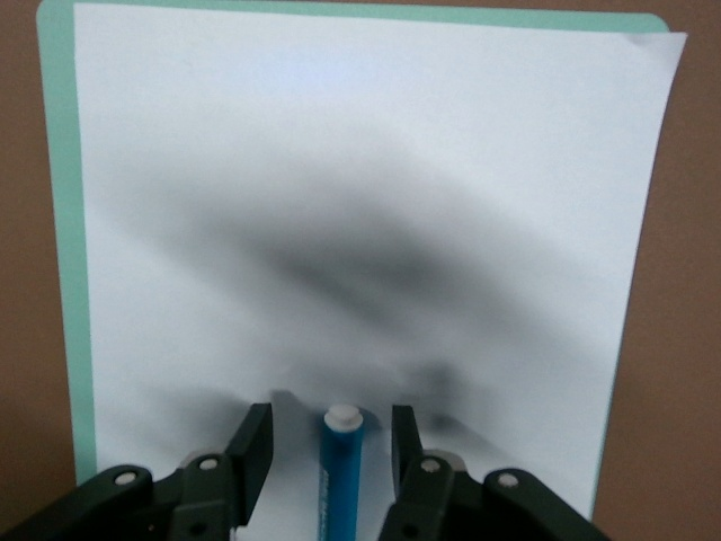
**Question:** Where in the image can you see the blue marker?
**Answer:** x=338, y=479

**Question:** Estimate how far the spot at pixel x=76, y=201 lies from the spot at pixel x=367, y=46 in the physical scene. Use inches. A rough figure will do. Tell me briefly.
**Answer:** distance from the spot at pixel x=367, y=46 to the spot at pixel x=76, y=201 is roughly 5 inches

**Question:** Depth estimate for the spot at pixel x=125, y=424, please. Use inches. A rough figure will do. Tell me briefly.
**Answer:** The z-distance from the camera to the spot at pixel x=125, y=424 is 7 inches.

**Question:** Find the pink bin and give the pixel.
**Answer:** I can't find the pink bin in this picture.

